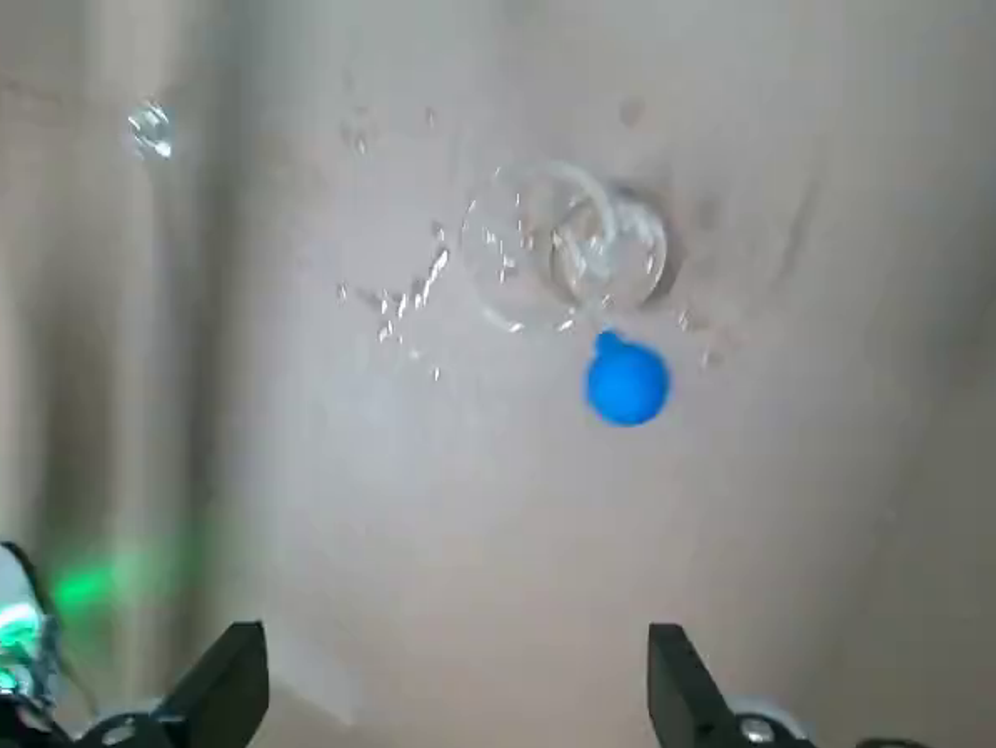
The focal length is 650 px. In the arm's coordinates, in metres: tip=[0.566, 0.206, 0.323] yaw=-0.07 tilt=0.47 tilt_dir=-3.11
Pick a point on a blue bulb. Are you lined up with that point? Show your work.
Blue bulb: pixel (628, 379)
Spot straight below the gripper: (702, 415)
Gap right in the picture ≈ 0.005 m (measured parallel to the ground, though from here the point appears left of the landing spot)
Gap up in the picture ≈ 0.047 m
Picture right, in the arm's axes = (cos(yaw), sin(yaw)) = (cos(-0.07), sin(-0.07)) = (0.998, -0.070)
Picture up, in the arm's axes = (-sin(yaw), cos(yaw)) = (0.070, 0.998)
Move = gap right × picture right + gap up × picture up = 0.005 × (0.998, -0.070) + 0.047 × (0.070, 0.998) = (0.008, 0.047) m
Target = tip + move = (0.566, 0.206) + (0.008, 0.047) = (0.574, 0.253) m
Distance to move = √(0.008² + 0.047²) = 0.048 m
Lined up (within 0.02 m)? 0.048 ≥ 0.02, so no
